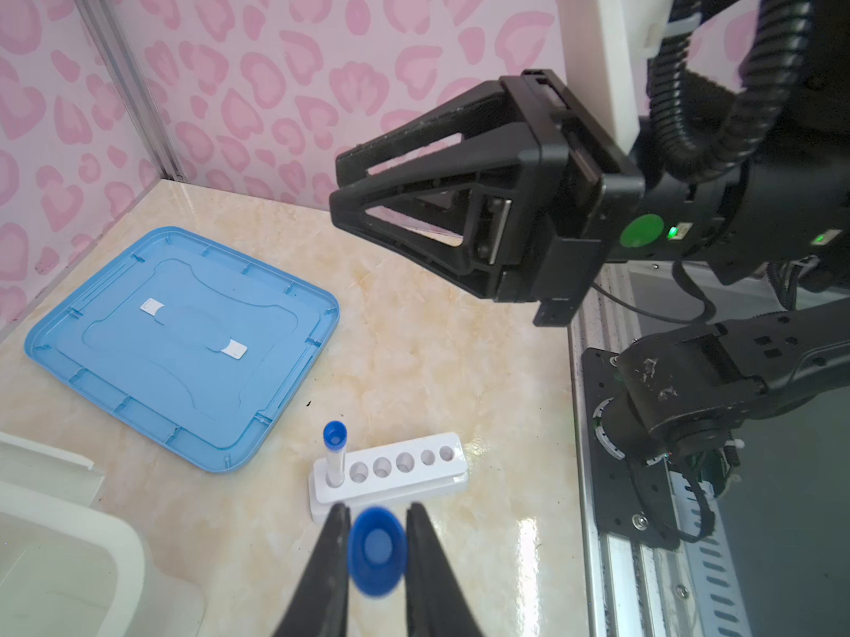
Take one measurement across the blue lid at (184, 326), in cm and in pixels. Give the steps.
Real span ≈ 25.3 cm
Edges: (124, 422), (233, 250)
Span in pixels = sqrt((233 - 124)^2 + (422 - 250)^2) = 204 px
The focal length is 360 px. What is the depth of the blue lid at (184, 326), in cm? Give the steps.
Distance = focal length * real span / span in pixels = 360 * 25.3 / 204 = 44.6 cm
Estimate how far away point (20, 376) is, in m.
0.425
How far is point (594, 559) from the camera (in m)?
0.330
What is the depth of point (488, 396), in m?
0.423
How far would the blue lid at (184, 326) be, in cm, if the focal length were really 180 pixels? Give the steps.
Distance = focal length * real span / span in pixels = 180 * 25.3 / 204 = 22.3 cm
